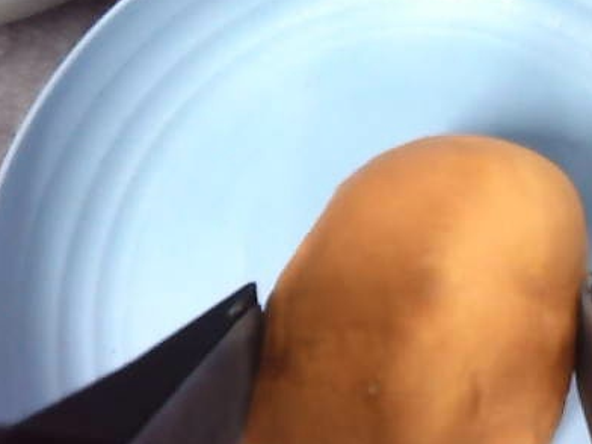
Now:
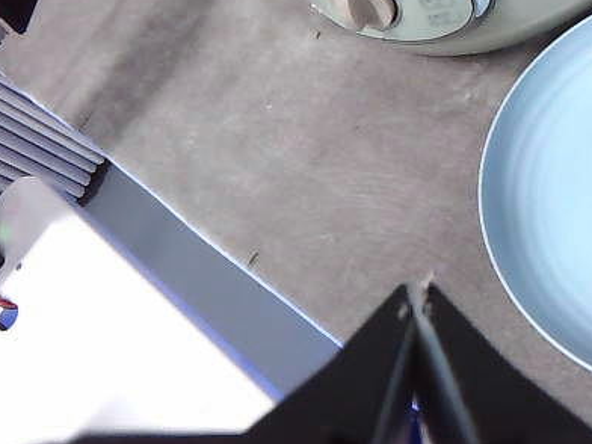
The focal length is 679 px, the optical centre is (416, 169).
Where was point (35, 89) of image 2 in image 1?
out of view
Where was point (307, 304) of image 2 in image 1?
out of view
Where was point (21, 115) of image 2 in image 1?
out of view
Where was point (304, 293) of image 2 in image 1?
out of view
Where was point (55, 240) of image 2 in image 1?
out of view
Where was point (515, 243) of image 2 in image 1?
out of view
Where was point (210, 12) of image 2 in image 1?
out of view
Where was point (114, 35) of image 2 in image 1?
out of view
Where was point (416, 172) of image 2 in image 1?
out of view
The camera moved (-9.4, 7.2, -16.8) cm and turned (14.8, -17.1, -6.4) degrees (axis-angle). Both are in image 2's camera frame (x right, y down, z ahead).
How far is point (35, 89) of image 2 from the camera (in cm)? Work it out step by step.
In image 1: out of view, so can't triangulate
Estimated depth ≈ 57.7 cm
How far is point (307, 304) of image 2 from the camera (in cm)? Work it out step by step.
In image 1: out of view, so can't triangulate
Estimated depth ≈ 38.2 cm
